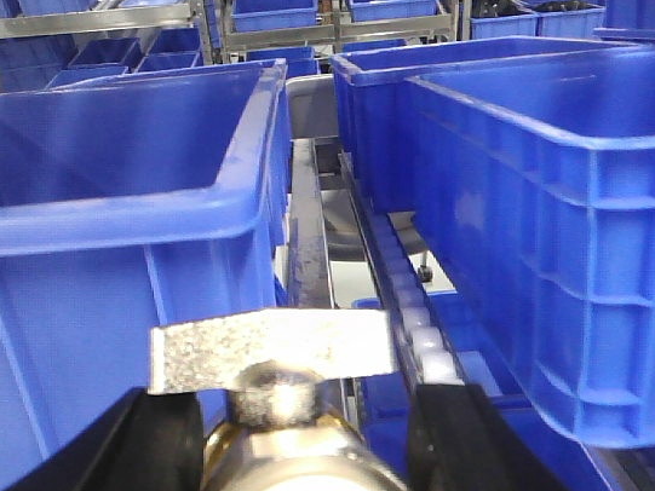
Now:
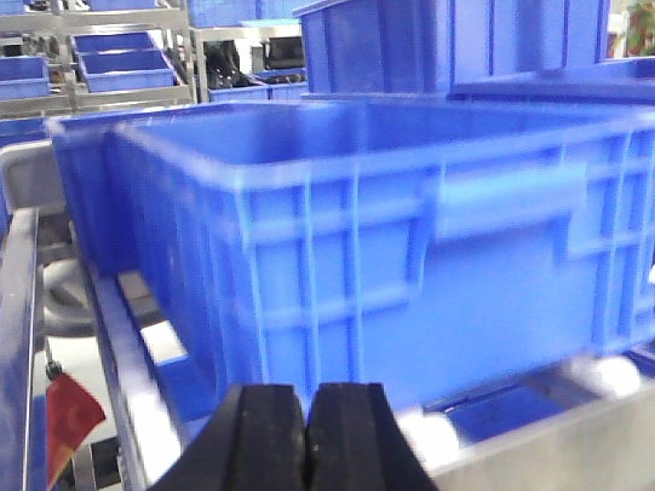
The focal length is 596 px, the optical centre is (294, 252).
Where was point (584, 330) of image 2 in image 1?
out of view
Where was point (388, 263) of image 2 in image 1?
out of view
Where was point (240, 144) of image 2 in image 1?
[535, 90]
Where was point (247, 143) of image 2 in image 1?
[544, 89]
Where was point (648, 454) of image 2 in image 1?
out of view
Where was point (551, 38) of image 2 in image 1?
out of view
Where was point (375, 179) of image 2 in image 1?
out of view
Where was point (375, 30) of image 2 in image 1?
out of view
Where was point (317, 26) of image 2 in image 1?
out of view
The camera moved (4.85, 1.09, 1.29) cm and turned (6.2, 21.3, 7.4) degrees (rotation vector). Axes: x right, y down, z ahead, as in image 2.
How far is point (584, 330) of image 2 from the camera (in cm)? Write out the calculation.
Same point in image 1: out of view, so can't triangulate
Depth ≈ 39.9 cm
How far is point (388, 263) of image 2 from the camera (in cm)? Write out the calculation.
Same point in image 1: out of view, so can't triangulate
Depth ≈ 32.0 cm
